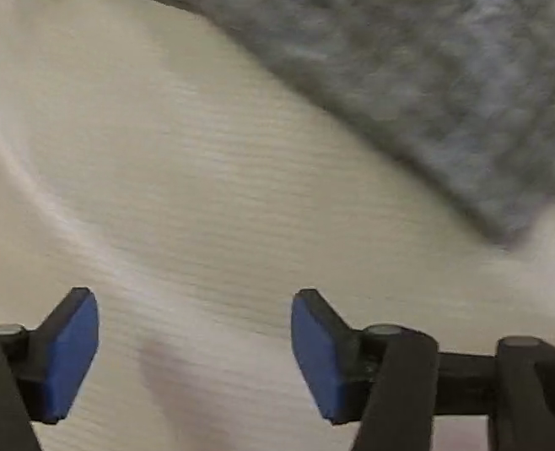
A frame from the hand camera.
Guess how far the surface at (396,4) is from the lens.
About 21.5 cm
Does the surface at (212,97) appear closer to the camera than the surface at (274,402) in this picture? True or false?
False
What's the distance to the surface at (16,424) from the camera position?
About 7.1 cm
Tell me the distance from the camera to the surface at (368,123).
About 20.7 cm
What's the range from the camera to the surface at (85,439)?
About 19.0 cm
